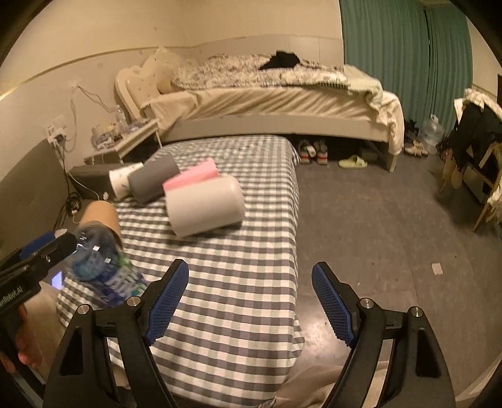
Input: Which is the more distant of the pink box at (206, 170) and the white cylinder at (210, 204)?
Output: pink box
Input: Which is the more distant of the grey cylinder at (145, 182) and the brown paper cup at (102, 211)?
Output: grey cylinder
Input: The white cylinder at (210, 204): how long, in centimeters? Just the number.
Output: 10.1
